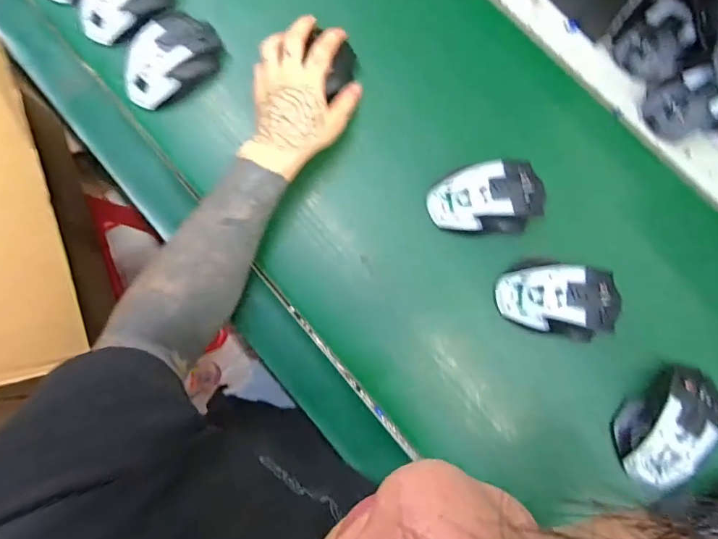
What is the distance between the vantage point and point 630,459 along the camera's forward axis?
42.0cm

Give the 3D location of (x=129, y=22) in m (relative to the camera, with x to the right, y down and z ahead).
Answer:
(-0.255, -0.275, 0.507)

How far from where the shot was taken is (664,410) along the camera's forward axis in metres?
0.406

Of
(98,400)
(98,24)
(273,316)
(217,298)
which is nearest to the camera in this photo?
(98,400)

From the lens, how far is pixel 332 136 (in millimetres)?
464

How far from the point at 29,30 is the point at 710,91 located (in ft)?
2.429

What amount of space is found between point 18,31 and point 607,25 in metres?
0.655

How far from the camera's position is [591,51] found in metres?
0.495

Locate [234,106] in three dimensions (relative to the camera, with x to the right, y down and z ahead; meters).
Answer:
(-0.148, -0.194, 0.542)

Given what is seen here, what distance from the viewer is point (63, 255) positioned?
51.8cm

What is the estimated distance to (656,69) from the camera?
0.469m

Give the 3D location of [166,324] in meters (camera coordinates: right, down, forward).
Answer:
(-0.159, 0.045, 0.380)

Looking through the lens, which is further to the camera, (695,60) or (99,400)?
(695,60)

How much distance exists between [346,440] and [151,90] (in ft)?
1.358

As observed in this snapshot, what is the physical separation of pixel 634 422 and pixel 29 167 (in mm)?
690

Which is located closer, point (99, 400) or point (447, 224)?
point (99, 400)

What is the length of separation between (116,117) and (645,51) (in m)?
0.568

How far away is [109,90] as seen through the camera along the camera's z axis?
493 millimetres

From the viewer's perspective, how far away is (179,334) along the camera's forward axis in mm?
387

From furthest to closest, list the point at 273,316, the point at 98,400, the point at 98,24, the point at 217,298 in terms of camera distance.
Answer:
the point at 98,24
the point at 273,316
the point at 217,298
the point at 98,400

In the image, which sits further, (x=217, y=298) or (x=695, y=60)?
(x=695, y=60)

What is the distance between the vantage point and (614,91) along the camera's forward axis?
1.605 ft

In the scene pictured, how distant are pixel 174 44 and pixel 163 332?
0.308 metres
